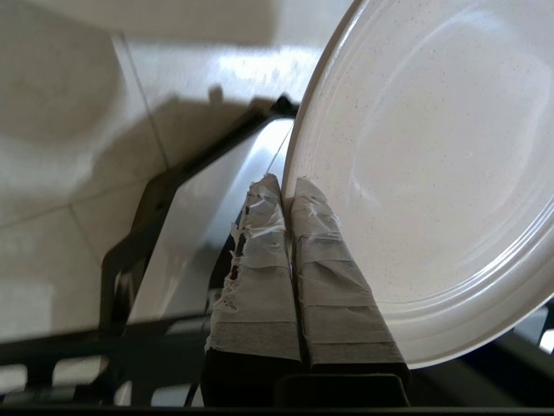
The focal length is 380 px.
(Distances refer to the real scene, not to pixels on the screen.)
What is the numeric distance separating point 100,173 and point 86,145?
5.2cm

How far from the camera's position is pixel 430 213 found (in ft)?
0.640

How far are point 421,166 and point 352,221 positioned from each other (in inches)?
1.69

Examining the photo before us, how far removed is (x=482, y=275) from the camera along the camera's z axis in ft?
0.675

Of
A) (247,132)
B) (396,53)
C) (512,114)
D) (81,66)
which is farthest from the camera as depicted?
(81,66)

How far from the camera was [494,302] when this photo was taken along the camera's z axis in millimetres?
200

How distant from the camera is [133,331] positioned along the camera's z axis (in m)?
0.265

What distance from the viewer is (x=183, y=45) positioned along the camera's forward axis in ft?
1.951

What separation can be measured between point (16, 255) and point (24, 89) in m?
0.281

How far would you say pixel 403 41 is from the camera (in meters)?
0.151

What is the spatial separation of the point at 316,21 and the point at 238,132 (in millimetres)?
332

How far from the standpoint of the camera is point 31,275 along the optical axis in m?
0.638

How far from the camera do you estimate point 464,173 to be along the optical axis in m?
0.191

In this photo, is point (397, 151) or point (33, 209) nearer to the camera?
point (397, 151)

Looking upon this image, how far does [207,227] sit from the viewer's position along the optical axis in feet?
1.525

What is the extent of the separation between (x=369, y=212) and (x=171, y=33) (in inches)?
20.82

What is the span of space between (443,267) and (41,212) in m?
0.630

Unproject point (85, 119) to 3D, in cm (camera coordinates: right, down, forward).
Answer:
(-30.6, -14.0, 57.9)

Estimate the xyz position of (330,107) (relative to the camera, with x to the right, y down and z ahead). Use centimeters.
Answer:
(2.0, -3.9, 14.8)

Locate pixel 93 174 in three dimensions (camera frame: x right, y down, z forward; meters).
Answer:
(-0.311, -0.057, 0.615)

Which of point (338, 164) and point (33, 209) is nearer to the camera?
point (338, 164)

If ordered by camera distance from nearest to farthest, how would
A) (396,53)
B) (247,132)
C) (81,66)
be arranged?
(396,53) → (247,132) → (81,66)
